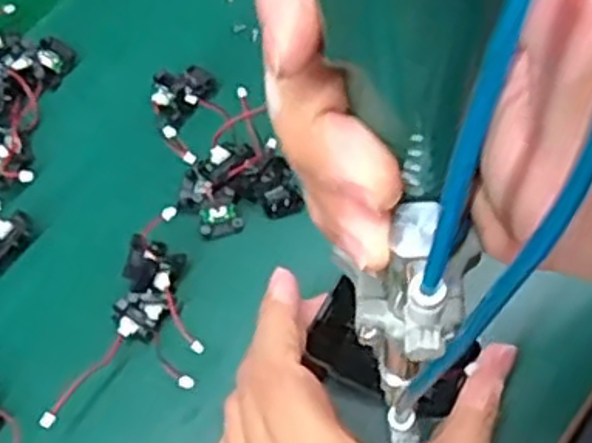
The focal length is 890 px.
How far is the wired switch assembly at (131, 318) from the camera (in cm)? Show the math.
Edges: (147, 231), (45, 429)
Real size ≈ 10.3 cm
Size in the image = √((147 - 45)² + (429 - 231)²) = 223 px
Depth = focal length × real size / size in the image = 890 × 10.3 / 223 = 41.1 cm
